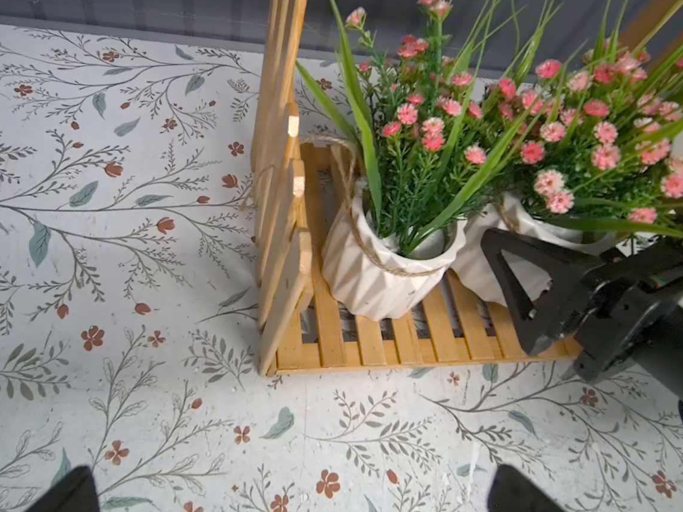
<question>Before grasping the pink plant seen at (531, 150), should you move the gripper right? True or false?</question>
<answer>true</answer>
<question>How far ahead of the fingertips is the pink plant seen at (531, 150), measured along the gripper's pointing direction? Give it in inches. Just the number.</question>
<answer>6.7</answer>
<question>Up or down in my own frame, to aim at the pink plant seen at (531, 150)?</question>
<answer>up</answer>
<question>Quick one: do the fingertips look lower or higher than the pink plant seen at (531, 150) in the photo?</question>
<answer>lower</answer>
